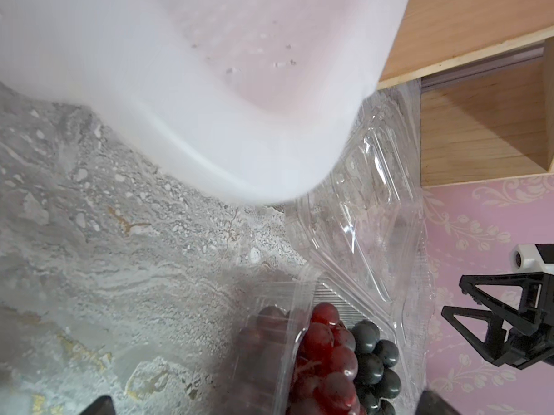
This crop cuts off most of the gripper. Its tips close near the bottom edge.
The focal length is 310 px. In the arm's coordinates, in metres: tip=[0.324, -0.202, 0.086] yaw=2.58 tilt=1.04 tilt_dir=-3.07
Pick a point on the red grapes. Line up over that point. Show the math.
Red grapes: pixel (326, 380)
Spot straight below the gripper: (137, 360)
Offset right in the image ≈ 0.060 m
Offset up in the image ≈ -0.013 m
Image right, in the arm's axes = (cos(yaw), sin(yaw)) = (cos(2.58), sin(2.58)) = (-0.846, 0.533)
Image up, in the arm's axes = (-sin(yaw), cos(yaw)) = (-0.533, -0.846)
Move = offset right × image right + offset up × image up = 0.060 × (-0.846, 0.533) + (-0.013) × (-0.533, -0.846) = (-0.044, 0.043) m
Target = tip + move = (0.324, -0.202) + (-0.044, 0.043) = (0.280, -0.159) m
Distance to move = √((-0.044)² + 0.043²) = 0.062 m
Already lined up (within 0.02 m)? 0.062 ≥ 0.02, so no
